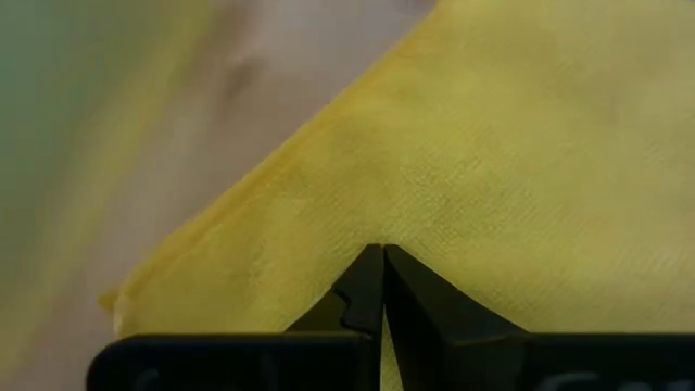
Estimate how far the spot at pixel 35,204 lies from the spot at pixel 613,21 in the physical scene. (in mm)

~190 mm

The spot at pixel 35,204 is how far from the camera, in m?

0.111 m.

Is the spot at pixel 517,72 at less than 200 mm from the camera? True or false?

True.

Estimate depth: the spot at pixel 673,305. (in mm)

95 mm or so.

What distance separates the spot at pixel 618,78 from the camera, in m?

Looks like 0.104 m.

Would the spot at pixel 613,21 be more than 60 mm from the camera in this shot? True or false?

True.

